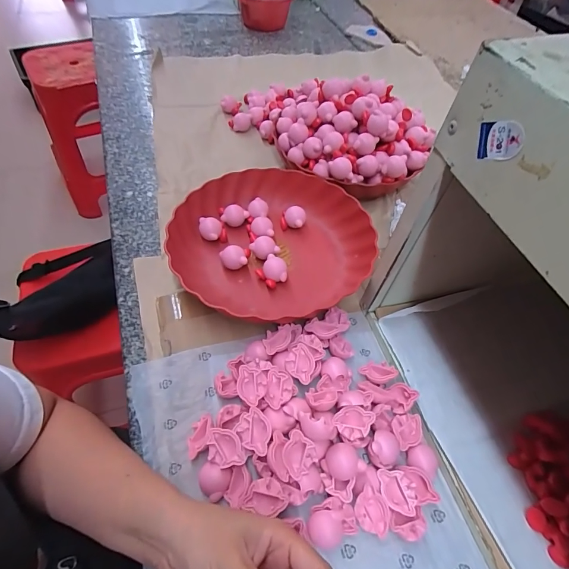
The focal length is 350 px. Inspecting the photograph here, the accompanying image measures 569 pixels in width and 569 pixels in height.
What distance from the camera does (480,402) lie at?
1.151ft

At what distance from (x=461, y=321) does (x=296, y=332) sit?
19.0 cm

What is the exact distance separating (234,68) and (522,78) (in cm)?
84.4

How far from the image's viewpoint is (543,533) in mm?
288

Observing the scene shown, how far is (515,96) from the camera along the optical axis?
185 mm

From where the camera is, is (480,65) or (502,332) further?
(502,332)

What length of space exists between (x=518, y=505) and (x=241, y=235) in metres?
0.400

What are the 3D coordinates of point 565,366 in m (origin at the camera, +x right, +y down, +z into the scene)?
(0.308, 0.090, 0.386)

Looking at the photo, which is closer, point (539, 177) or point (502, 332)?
point (539, 177)

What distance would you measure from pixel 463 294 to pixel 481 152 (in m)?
0.241

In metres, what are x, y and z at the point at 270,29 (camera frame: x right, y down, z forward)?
(-0.038, -0.696, 0.962)

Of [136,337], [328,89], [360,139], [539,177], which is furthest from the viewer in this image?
[328,89]

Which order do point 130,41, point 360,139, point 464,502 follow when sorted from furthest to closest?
1. point 130,41
2. point 360,139
3. point 464,502

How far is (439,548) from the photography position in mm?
287

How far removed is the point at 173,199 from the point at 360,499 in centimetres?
43.1

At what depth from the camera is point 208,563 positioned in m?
0.204

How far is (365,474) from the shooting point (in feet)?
0.983

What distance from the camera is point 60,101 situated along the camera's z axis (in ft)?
4.048

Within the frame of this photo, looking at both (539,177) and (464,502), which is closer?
(539,177)

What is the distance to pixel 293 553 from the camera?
0.215 meters

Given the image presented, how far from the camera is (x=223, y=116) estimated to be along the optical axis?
657mm

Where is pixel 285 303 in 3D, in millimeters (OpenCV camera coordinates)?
(1, 22, 417)

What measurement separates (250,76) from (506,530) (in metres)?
0.984
